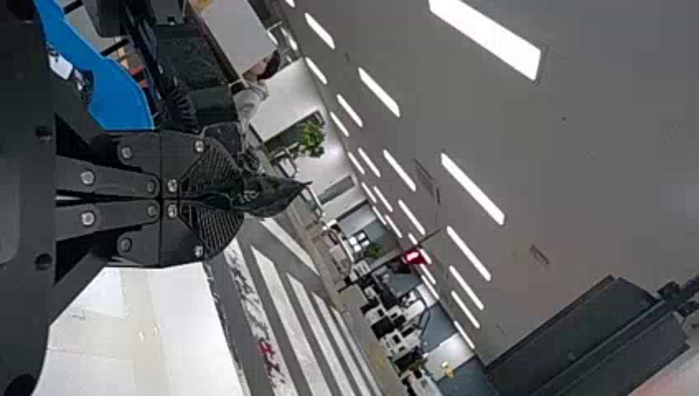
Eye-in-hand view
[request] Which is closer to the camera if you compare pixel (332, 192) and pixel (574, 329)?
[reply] pixel (574, 329)
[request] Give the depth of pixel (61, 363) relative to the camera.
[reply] 0.30 meters
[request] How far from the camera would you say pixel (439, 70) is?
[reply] 3.78 meters
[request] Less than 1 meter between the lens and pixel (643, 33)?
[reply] no
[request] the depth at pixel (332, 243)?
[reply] 7.41 meters
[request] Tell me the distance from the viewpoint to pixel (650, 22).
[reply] 1.73 meters
